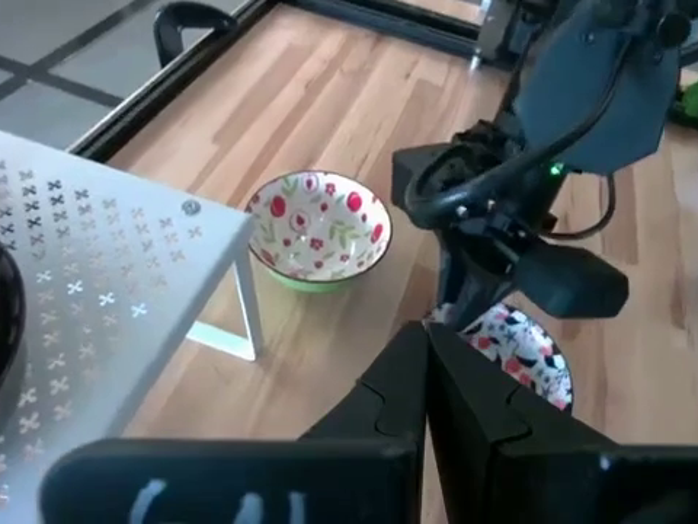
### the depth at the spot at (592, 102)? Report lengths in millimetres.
204

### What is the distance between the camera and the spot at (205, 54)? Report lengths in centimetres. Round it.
60

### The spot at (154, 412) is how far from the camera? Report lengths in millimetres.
343

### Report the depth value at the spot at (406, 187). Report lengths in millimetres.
281

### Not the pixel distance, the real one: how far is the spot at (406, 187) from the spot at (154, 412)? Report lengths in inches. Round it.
9

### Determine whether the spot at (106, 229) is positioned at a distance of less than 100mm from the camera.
No

